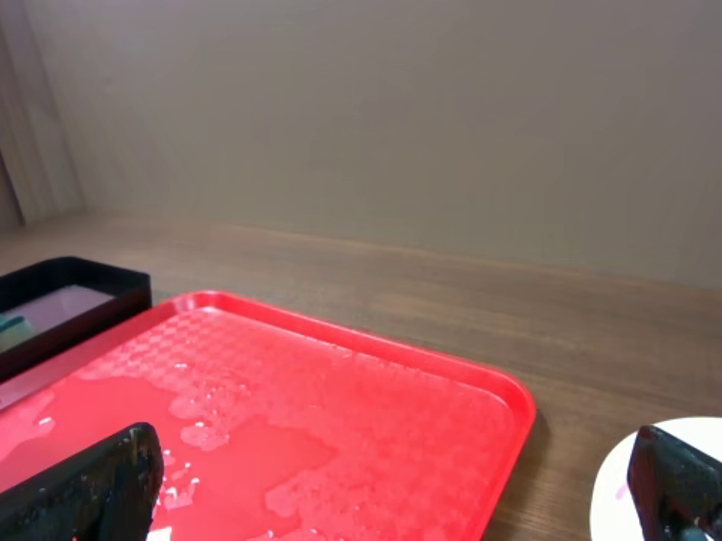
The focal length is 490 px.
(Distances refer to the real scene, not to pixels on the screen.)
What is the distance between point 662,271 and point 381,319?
0.34m

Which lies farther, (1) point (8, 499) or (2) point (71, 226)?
(2) point (71, 226)

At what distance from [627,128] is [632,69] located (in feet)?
0.20

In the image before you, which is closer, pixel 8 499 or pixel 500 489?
pixel 8 499

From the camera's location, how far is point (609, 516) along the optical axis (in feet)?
0.86

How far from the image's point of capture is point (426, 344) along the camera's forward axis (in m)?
0.46

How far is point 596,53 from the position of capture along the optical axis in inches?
19.34

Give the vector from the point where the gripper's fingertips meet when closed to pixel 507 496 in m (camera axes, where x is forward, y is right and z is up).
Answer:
(0.206, 0.086, -0.108)

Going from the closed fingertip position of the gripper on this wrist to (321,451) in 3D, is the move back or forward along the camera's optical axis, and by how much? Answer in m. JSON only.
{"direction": "forward", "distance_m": 0.252}

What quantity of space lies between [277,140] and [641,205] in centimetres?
49.8

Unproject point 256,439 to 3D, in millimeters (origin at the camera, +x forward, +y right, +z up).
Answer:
(364, -76, -124)

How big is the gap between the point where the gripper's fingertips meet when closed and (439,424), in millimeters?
282

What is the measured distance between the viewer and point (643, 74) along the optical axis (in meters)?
0.48

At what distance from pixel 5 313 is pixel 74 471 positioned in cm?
63.2

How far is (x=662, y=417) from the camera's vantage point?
13.77 inches

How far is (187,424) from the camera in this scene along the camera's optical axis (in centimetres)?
38.6

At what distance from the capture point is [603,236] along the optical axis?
561 mm

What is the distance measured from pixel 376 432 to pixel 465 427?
6.5 cm

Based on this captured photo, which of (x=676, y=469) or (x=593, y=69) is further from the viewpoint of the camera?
(x=593, y=69)

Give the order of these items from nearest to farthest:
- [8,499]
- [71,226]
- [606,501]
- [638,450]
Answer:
[8,499] → [638,450] → [606,501] → [71,226]

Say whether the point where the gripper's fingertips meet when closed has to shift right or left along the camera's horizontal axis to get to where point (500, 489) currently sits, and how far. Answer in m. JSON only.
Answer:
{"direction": "right", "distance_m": 0.079}

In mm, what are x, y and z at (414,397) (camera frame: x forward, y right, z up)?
(390, 44, -102)

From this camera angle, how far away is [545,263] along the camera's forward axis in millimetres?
607

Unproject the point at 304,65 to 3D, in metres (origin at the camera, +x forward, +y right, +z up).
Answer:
(0.660, -0.074, 0.276)

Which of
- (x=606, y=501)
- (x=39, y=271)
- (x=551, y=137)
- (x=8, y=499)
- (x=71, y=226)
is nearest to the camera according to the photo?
(x=8, y=499)

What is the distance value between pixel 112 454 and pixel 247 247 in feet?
2.18

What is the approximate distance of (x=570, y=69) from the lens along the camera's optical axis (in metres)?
0.51
